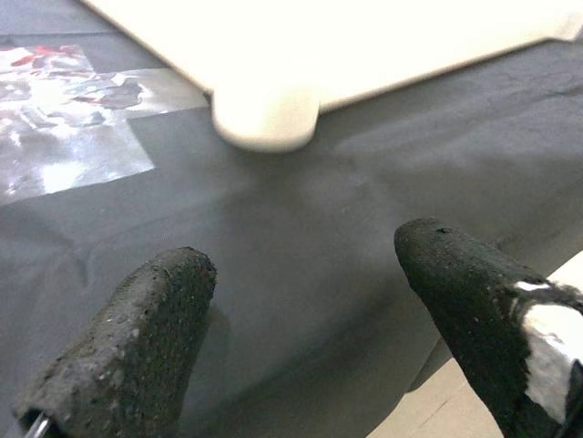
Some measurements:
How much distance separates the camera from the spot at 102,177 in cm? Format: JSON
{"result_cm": 15}
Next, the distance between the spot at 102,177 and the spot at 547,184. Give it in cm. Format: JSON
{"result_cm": 23}
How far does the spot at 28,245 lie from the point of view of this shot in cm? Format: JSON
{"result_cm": 12}
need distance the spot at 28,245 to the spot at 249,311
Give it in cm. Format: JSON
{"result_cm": 8}
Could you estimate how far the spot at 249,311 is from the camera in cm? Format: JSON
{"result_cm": 12}
